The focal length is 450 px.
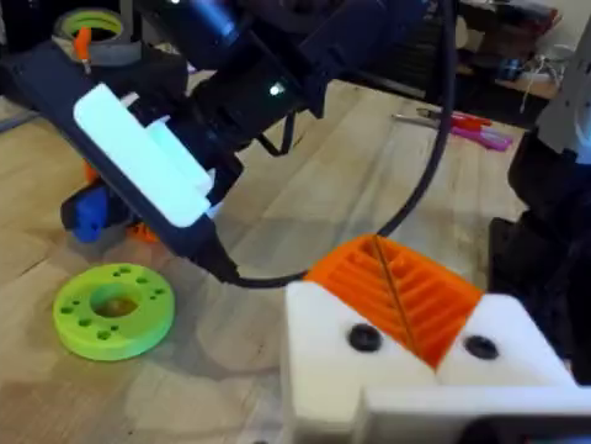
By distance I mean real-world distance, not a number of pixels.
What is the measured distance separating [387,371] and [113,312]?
0.982 ft

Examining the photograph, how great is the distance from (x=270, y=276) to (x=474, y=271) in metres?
0.222

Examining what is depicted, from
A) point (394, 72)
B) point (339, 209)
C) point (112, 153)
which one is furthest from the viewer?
point (394, 72)

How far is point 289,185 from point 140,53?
13.26 inches

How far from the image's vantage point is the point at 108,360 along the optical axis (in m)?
0.317

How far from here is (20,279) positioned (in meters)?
0.364

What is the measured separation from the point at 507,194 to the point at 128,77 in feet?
1.831

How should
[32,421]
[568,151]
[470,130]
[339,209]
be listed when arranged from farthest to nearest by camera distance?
[470,130]
[339,209]
[568,151]
[32,421]

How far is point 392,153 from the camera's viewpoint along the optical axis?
698 millimetres

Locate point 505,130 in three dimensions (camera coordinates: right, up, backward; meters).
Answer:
(0.386, 0.169, -0.858)

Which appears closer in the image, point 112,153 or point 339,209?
point 112,153

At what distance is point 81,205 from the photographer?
373mm

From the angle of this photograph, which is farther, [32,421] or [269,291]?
[269,291]

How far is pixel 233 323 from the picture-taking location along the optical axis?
36.7cm

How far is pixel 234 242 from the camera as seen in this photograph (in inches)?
17.87

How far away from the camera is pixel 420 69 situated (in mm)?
1746

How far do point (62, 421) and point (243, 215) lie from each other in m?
0.273

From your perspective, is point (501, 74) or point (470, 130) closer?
point (470, 130)

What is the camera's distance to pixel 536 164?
40.9 cm

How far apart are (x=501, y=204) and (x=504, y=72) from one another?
59.75 inches

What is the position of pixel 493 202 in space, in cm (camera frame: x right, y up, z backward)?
(26.3, 2.5, -61.9)

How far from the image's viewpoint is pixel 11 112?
60.3cm

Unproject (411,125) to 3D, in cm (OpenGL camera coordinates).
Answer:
(20.5, 17.1, -81.2)
